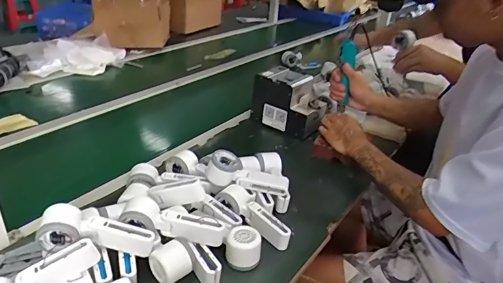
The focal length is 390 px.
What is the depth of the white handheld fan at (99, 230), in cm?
60.2
